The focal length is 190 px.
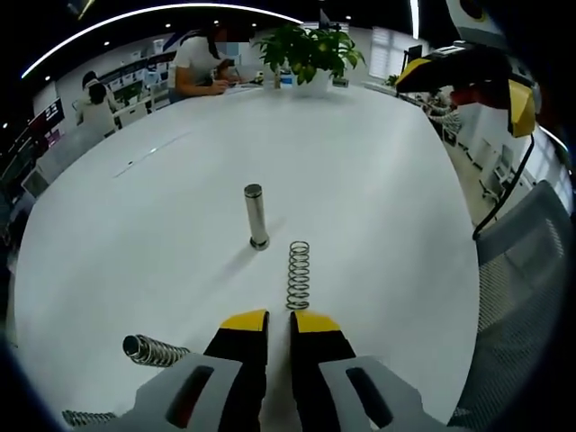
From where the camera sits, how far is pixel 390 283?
0.134 m

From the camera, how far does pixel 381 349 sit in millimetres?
99

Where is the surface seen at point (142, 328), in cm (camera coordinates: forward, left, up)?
(10.1, 11.0, -8.1)

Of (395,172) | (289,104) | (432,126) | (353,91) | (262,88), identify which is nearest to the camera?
(395,172)

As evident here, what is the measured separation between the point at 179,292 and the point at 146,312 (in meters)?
0.037

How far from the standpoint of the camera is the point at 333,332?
8.1 centimetres

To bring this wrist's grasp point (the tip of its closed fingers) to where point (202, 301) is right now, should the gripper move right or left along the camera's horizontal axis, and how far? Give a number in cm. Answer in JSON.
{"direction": "left", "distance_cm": 6.3}

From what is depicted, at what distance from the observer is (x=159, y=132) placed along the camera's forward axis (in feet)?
1.285

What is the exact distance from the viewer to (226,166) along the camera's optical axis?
246mm

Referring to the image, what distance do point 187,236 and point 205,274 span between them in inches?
1.87

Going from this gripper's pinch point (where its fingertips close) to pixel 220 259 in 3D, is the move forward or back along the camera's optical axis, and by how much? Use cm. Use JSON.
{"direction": "forward", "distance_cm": 3.3}

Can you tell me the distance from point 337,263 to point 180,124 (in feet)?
1.712

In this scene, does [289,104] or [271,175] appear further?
[289,104]

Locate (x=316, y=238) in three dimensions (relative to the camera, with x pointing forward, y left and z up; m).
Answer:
(0.165, -0.028, -0.013)

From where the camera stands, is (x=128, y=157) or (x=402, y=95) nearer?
(x=128, y=157)

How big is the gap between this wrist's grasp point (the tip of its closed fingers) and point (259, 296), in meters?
0.026

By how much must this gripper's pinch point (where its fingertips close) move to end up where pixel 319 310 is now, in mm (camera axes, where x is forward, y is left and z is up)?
(6, -22, -2)

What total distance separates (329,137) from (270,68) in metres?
0.605

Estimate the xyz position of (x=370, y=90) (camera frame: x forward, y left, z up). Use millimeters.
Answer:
(1183, -726, 1126)

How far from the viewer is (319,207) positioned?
0.191 metres

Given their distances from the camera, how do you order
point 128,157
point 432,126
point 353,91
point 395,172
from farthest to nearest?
point 353,91
point 432,126
point 128,157
point 395,172

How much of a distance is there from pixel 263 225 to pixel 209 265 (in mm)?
56

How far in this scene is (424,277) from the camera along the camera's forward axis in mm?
134

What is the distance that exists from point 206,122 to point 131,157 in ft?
0.660

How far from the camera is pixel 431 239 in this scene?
16.2 centimetres

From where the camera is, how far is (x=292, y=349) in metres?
0.103

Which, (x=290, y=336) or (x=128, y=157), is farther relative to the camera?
(x=128, y=157)
